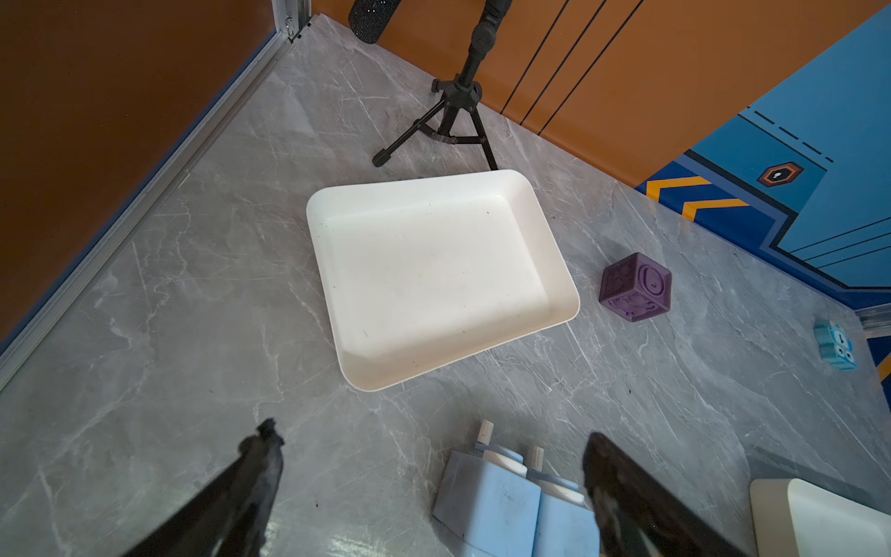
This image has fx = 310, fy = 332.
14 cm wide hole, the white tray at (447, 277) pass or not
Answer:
no
